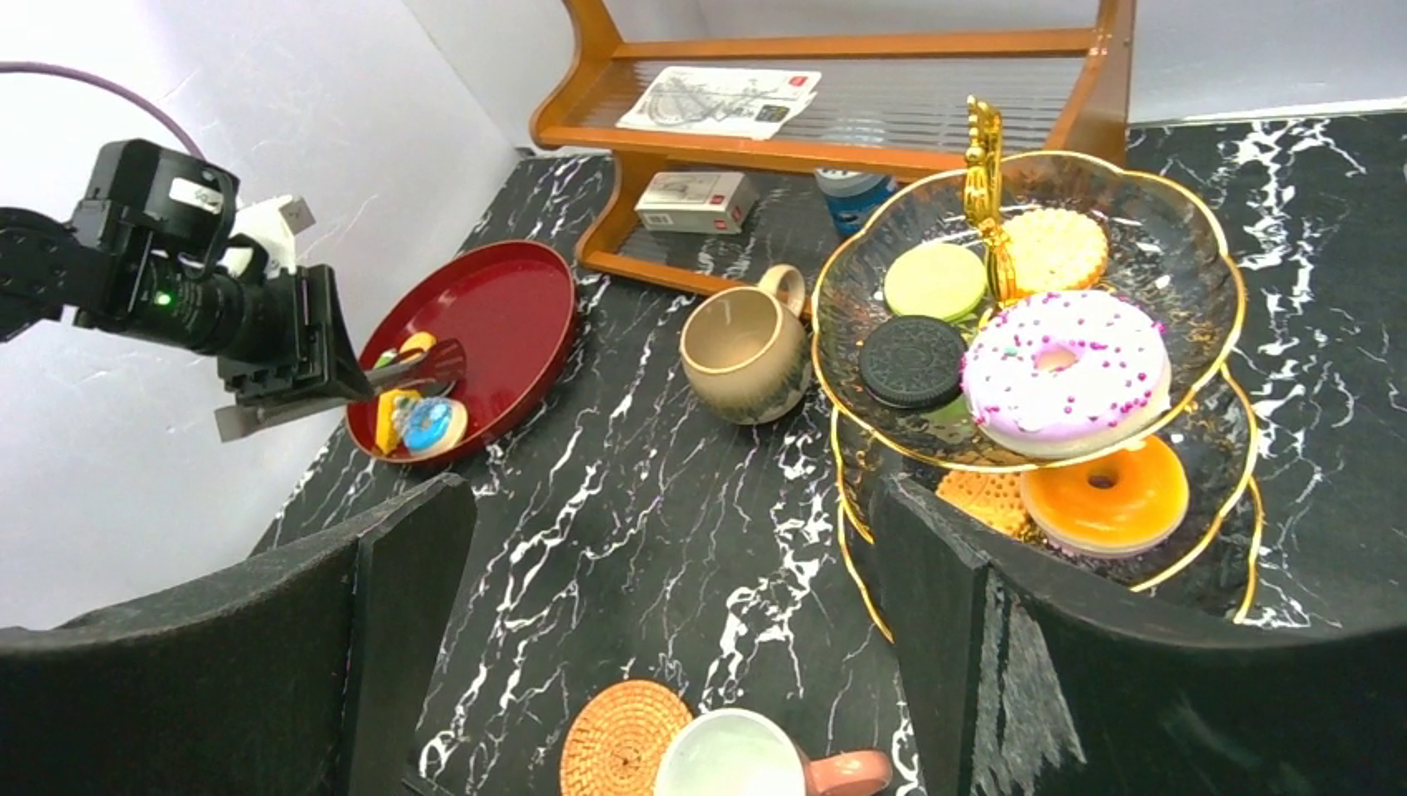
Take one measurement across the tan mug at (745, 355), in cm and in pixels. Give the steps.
Actual span ≈ 11.0 cm
Edge pixels: (740, 287), (750, 424)
Span in the image = √((750 − 740)² + (424 − 287)²) = 137 px
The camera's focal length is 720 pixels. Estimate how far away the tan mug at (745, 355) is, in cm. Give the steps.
Depth = focal length × actual span / span in the image = 720 × 11.0 / 137 = 57.8 cm
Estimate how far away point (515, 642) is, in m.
0.583
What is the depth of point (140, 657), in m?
0.061
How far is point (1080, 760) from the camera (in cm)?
6.9
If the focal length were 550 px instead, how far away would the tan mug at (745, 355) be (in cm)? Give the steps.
Depth = focal length × actual span / span in the image = 550 × 11.0 / 137 = 44.2 cm
